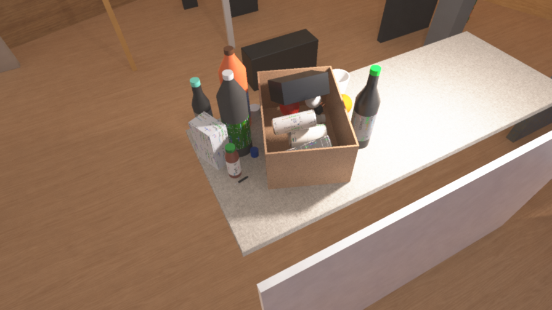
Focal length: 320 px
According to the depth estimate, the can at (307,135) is 102 cm from the camera.
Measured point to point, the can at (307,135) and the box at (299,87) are 15 cm apart.
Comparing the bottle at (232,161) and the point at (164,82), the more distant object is the point at (164,82).
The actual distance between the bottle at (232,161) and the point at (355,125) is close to 41 cm.
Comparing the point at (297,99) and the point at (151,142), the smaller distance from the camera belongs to the point at (297,99).
